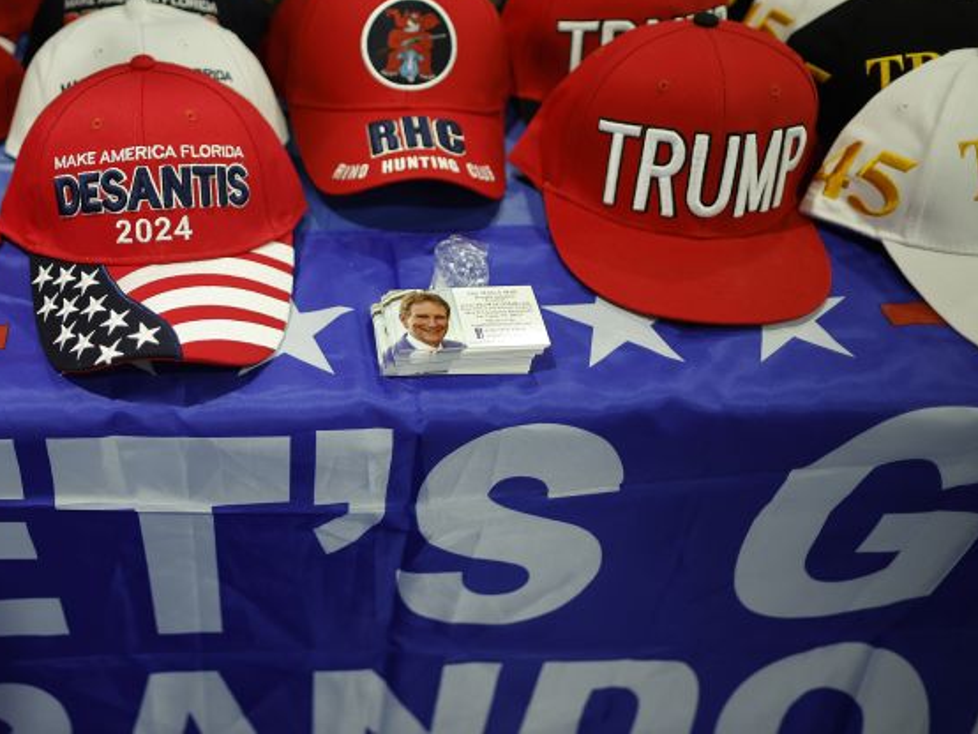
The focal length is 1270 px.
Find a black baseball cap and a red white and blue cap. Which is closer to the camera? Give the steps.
Black baseball cap: at (892, 41), depth ≈ 83.1 cm
Red white and blue cap: at (156, 221), depth ≈ 74.5 cm
Compare the depths: 74.5 < 83.1
Answer: red white and blue cap
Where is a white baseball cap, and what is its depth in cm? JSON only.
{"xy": [133, 41], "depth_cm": 85.2}
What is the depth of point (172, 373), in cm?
71.8
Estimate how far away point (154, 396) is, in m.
0.708
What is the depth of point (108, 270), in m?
0.741
